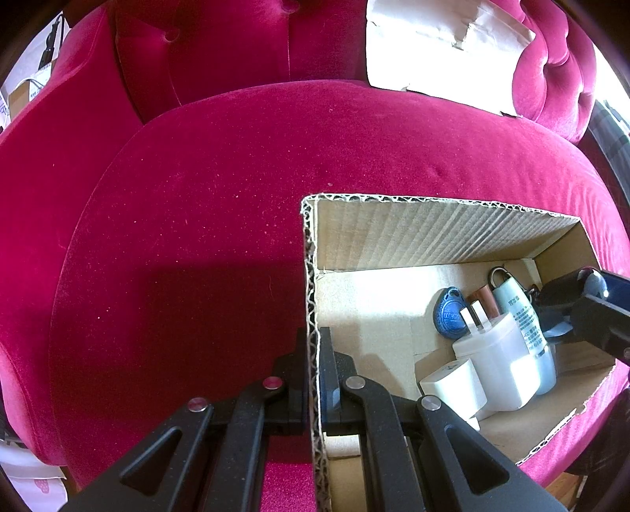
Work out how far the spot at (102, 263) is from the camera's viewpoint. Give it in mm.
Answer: Estimated at 157 mm.
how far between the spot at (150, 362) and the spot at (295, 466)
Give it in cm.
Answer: 11.2 cm or so.
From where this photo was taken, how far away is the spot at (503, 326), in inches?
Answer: I'd say 3.6 in.
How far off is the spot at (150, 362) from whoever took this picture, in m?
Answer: 0.125 m from the camera.
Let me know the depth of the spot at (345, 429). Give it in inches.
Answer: Its depth is about 2.5 in.
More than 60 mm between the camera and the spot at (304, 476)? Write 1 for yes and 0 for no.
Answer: 1
